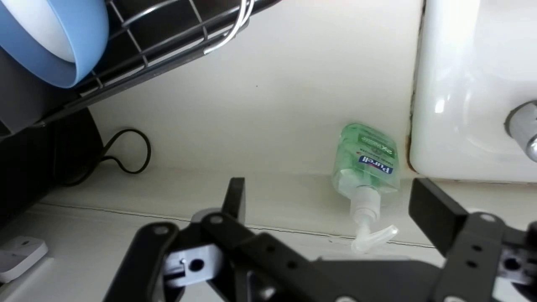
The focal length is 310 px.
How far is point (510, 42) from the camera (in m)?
0.290
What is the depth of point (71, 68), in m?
0.353
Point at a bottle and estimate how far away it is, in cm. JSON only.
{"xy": [366, 167], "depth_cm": 30.8}
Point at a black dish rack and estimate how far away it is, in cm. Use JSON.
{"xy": [162, 29], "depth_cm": 33.3}
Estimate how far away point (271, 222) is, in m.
0.397
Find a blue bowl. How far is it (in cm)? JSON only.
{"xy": [81, 14], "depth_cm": 26.7}
